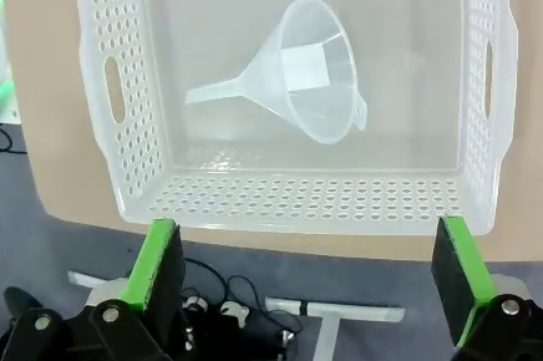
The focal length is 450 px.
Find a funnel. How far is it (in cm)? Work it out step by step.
Position in the image: (300, 76)
Endpoints: (256, 54), (332, 143)
Apparent size = √((332 - 256)² + (143 - 54)²) = 117 px
Real size ≈ 9.4 cm
Depth = focal length × real size / apparent size = 450 × 9.4 / 117 = 36.2 cm
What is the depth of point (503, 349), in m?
0.079
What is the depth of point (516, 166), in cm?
34.4
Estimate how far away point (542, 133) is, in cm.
33.2
